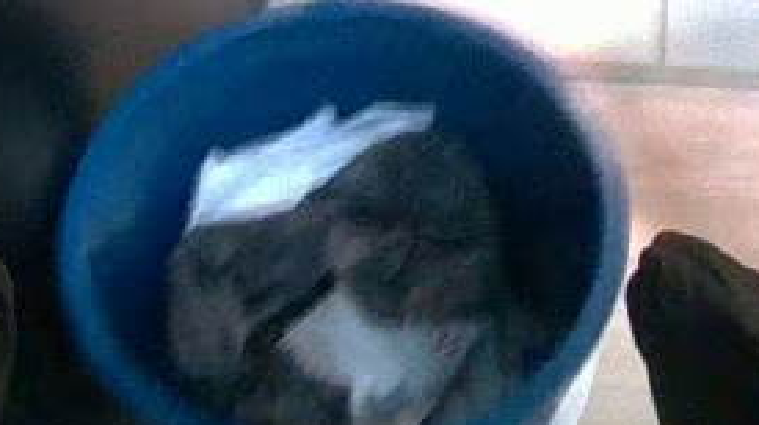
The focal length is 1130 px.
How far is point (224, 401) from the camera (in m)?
0.597
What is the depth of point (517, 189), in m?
0.661
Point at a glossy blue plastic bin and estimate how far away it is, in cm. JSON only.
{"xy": [252, 78], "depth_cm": 68.9}
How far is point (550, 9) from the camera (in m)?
0.958
